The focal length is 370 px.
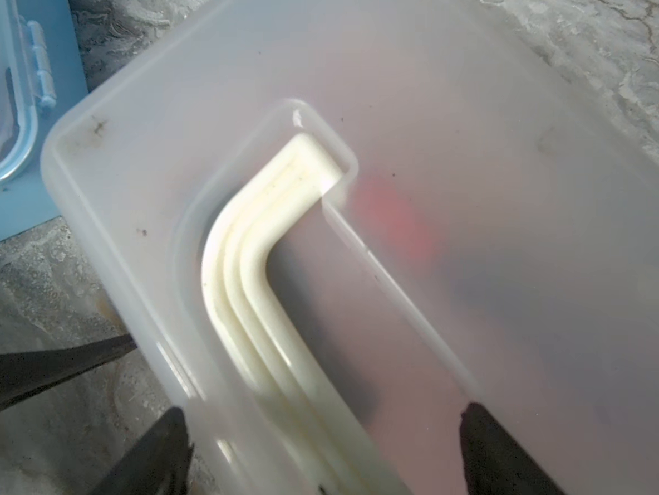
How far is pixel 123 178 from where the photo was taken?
0.385 feet

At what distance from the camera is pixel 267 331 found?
0.339 ft

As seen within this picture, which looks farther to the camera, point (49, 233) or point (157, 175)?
point (49, 233)

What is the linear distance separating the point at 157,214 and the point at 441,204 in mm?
88

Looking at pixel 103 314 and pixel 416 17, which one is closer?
pixel 416 17

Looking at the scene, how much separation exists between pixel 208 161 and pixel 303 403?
7.3 cm

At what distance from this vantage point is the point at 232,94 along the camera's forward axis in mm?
122

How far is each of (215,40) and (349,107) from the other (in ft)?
0.172

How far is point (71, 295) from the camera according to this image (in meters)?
0.241

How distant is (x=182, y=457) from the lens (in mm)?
91

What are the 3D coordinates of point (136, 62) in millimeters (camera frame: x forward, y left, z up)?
(126, 67, 60)

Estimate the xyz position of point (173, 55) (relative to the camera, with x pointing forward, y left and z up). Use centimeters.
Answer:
(12.5, 5.4, 6.2)

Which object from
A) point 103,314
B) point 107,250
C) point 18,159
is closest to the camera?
point 107,250

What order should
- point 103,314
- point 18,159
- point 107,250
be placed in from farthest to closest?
point 103,314 > point 18,159 > point 107,250

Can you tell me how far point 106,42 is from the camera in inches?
10.94

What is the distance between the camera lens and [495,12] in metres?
0.244

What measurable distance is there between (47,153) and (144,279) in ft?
0.174

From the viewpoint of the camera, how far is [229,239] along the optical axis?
0.105 meters

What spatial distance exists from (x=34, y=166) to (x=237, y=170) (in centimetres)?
15.2

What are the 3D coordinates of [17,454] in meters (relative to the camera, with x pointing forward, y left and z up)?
(0.229, 0.183, -0.112)

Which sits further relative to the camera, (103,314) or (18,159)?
(103,314)

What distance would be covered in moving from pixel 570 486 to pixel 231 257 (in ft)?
0.369

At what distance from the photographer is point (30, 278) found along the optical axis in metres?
0.245
